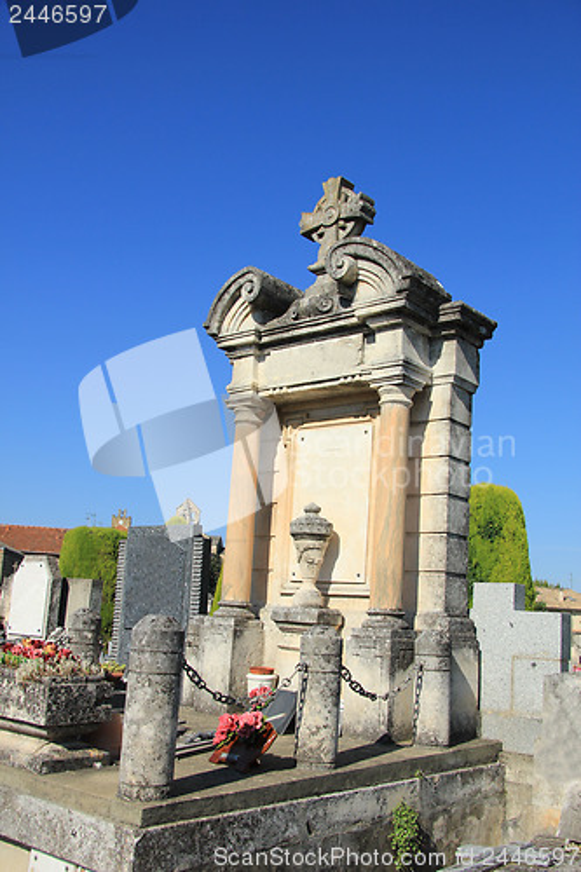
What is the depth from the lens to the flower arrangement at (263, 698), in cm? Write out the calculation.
Edge pixels: (248, 698), (273, 698)
Physical span across the view ≈ 21.2 cm
Apparent span = 273 - 248 = 25 px
Focal length ≈ 780 px
Distance = focal length × physical span / apparent span = 780 × 21.2 / 25 = 661.4 cm
